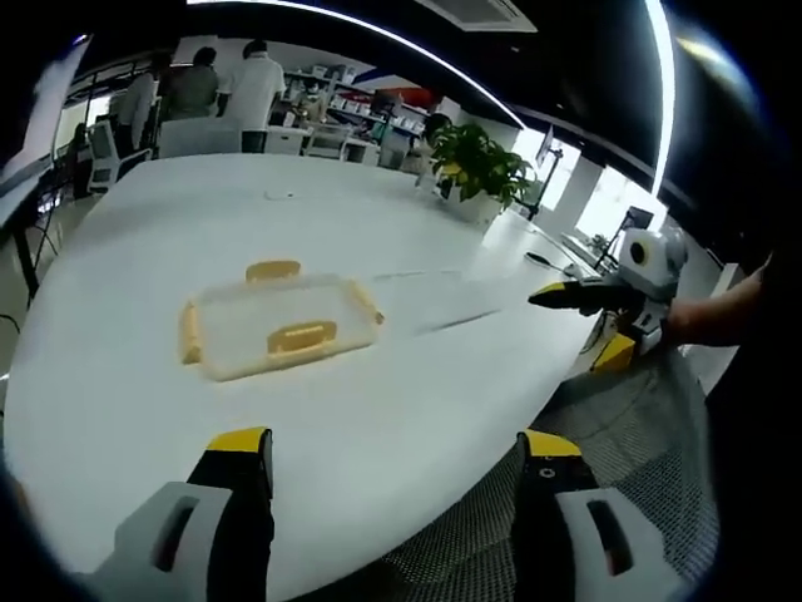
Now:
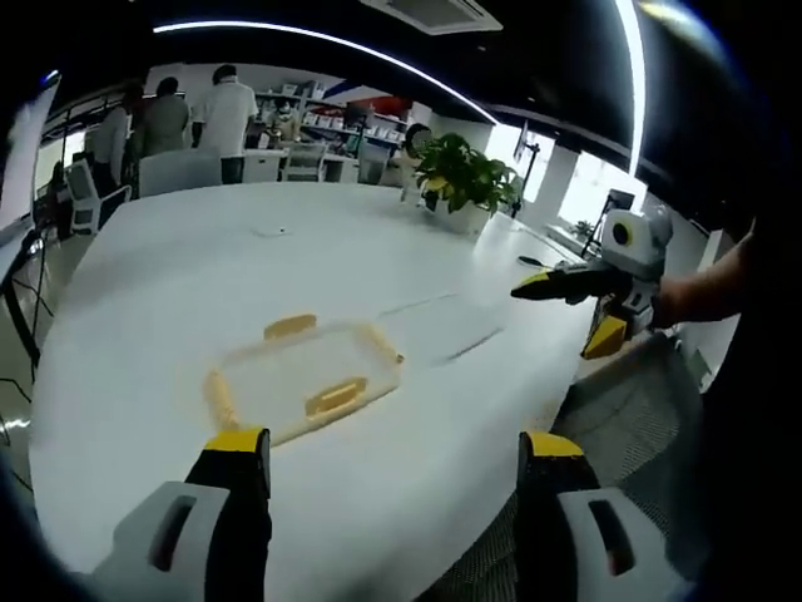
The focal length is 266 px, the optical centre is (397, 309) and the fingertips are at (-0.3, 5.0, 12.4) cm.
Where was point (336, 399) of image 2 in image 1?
[300, 339]
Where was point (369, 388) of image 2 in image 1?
[338, 336]
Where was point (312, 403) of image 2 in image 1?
[274, 338]
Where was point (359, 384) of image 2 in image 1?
[326, 327]
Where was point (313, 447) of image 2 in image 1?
[270, 385]
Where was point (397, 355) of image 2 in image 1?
[377, 313]
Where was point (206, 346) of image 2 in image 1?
[192, 285]
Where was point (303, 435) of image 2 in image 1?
[263, 373]
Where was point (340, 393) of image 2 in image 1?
[305, 332]
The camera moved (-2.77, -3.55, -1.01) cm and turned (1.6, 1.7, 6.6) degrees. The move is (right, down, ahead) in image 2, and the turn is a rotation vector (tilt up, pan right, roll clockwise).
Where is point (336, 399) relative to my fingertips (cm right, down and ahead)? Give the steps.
Match in image 1: (300, 339)
Lens distortion: small
With the camera's turn undone = (300, 339) rotated by (-1.6, -1.7, -6.6) degrees = (295, 359)
Disparity in x = 295 - 336 = -41 px
Pixels from centre = 295 - 397 = -102 px
Depth = (focal length * move right - pixels from centre * move ahead) / disparity = (266 * (-2.77) - (-102) * (-1.01)) / (-41) = (-736.82 - 103.02) / (-41) = -839.84 / (-41) = 20.5 cm
Right of the camera ≈ -5.0 cm
Down from the camera ≈ 7.3 cm
Offset = (right, down, depth) - fingertips = (-5.0, 7.3, 20.5) - (-0.3, 5.0, 12.4) = (-4.7, 2.3, 8.1) cm
If I closed now, would that point be between the fingertips? no
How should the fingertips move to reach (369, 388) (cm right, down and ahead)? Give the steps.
Match in image 1: (338, 336)
Lens distortion: small
With the camera's turn undone = (338, 336) rotated by (-1.6, -1.7, -6.6) degrees = (333, 351)
Disparity in y = 351 - 388 = -37 px
Pixels from centre = 351 - 309 = 42 px
Depth = (focal length * move down - pixels from centre * move ahead) / disparity = (266 * (-3.55) - 42 * (-1.01)) / (-37) = (-944.3 - (-42.42)) / (-37) = -901.88 / (-37) = 24.4 cm
Right of the camera ≈ -2.7 cm
Down from the camera ≈ 7.4 cm
Offset = (right, down, depth) - fingertips = (-2.7, 7.4, 24.4) - (-0.3, 5.0, 12.4) = (-2.4, 2.4, 12.0) cm
If I closed now, would that point be between the fingertips? no
